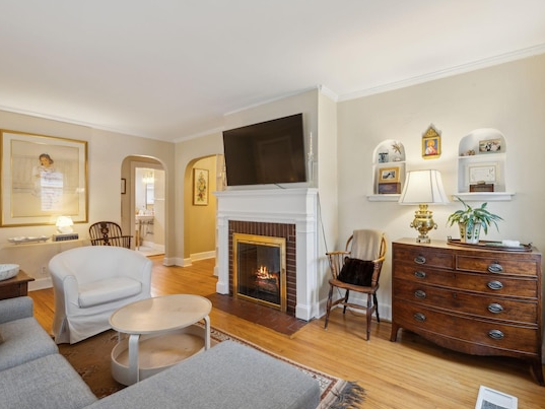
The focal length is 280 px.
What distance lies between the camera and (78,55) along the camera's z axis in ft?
8.31

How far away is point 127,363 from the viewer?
81.9 inches

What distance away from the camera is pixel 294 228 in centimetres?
313

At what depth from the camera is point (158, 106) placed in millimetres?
3795

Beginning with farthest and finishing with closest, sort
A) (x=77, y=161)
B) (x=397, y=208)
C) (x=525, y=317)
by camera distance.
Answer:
1. (x=77, y=161)
2. (x=397, y=208)
3. (x=525, y=317)

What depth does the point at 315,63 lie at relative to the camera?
101 inches

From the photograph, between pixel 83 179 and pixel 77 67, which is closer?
pixel 77 67

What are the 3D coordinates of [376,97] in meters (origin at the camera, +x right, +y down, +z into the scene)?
(1.16, -1.19, 3.06)

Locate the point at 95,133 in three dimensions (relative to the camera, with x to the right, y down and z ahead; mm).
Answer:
(-2887, -1167, 4786)

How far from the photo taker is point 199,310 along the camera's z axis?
2.19 m

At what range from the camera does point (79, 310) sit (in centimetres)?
256

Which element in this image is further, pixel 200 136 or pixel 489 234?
pixel 200 136

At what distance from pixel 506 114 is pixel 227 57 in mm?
2506

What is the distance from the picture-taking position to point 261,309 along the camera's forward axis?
3.32m

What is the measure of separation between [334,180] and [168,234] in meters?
3.87

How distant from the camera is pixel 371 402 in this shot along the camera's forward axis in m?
1.73

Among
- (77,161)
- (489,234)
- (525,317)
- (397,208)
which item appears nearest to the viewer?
(525,317)

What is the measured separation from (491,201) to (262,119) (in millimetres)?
2614

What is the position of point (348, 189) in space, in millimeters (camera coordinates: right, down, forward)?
(917, -182, 3277)

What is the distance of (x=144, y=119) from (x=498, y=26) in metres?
4.36

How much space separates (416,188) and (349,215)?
93 centimetres

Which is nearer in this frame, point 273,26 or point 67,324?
point 273,26

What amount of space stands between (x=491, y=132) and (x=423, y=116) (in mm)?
612
